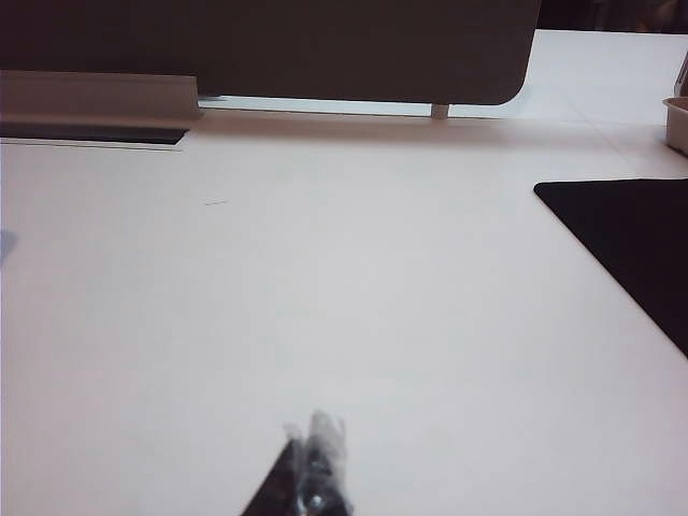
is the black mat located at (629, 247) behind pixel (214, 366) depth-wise Yes.
